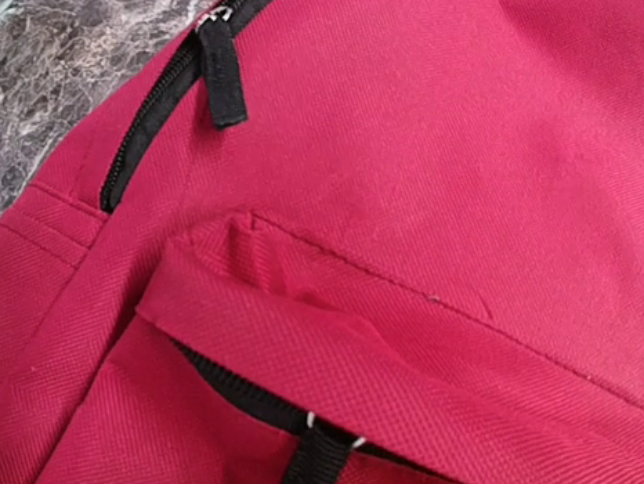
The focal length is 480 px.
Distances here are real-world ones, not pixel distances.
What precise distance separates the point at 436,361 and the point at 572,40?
12.7 cm

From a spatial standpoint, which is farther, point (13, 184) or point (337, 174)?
point (13, 184)

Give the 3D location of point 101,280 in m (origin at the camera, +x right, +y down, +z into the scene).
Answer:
(-0.058, 0.010, 0.115)

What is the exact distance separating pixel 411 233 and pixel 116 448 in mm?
95

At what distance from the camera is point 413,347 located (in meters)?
0.119

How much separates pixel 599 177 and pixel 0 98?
0.875 ft

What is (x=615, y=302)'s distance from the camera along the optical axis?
4.97 inches

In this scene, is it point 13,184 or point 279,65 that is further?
point 13,184

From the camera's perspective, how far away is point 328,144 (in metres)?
0.135

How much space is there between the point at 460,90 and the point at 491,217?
0.141 ft

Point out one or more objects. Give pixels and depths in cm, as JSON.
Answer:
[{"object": "bag", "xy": [470, 143], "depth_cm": 14.1}]

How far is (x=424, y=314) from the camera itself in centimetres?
12.3

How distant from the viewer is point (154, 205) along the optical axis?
12.3 cm

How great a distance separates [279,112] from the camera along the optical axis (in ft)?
0.439

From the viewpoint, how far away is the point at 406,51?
0.470ft

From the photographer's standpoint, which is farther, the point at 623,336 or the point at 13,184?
the point at 13,184

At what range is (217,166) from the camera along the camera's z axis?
129 mm

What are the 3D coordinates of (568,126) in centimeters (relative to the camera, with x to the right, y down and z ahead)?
(8.4, -4.0, 14.4)
